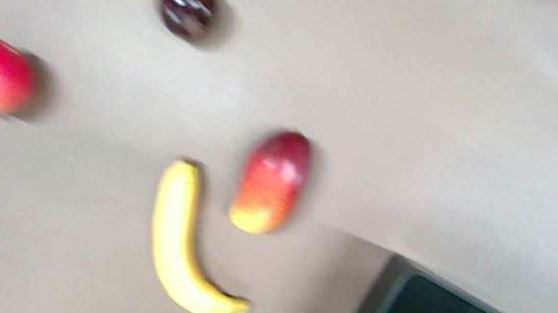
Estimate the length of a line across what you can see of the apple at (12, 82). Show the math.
Physical size ≈ 6.8 cm
Opposite edges: (12, 47), (12, 111)
Size in pixels = 111 − 47 = 64 px
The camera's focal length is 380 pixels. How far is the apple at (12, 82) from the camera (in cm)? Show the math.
Depth = focal length × physical size / size in pixels = 380 × 6.8 / 64 = 40.4 cm
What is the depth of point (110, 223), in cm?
46.4
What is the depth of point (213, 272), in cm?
46.4
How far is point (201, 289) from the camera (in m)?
0.435
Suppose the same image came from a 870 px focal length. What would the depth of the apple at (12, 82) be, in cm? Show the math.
Depth = focal length × physical size / size in pixels = 870 × 6.8 / 64 = 92.4 cm
